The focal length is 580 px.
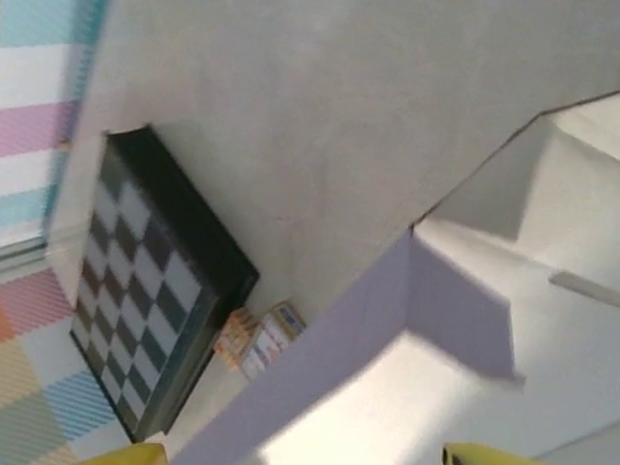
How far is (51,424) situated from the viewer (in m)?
0.788

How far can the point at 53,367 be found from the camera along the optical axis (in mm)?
827

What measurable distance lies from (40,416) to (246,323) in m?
0.490

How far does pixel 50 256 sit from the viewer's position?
839 millimetres

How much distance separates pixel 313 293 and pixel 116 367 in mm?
337

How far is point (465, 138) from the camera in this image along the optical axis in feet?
0.953

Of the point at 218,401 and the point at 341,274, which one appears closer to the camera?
the point at 341,274

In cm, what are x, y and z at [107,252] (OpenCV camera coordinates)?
(-19.9, 2.0, 55.9)

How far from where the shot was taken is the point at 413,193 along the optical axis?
324 mm

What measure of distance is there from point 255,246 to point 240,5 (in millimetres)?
174

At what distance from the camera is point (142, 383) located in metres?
0.596

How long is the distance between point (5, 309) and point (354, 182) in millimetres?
695

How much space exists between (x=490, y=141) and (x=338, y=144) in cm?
10.1

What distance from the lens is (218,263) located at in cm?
44.6

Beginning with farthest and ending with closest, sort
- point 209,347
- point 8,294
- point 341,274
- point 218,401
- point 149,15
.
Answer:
point 8,294 > point 218,401 > point 209,347 > point 149,15 > point 341,274

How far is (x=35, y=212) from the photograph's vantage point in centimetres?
80.9

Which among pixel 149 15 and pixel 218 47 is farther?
pixel 149 15

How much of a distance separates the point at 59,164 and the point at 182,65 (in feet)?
1.186

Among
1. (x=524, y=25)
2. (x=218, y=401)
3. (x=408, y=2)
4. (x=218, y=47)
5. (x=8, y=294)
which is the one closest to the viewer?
(x=524, y=25)

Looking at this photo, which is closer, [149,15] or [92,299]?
[149,15]

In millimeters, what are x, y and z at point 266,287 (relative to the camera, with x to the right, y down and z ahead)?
(-34, 43, 452)

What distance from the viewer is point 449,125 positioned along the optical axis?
295 millimetres

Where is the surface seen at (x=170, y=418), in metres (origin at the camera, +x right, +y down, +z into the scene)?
(-0.162, 0.217, 0.654)
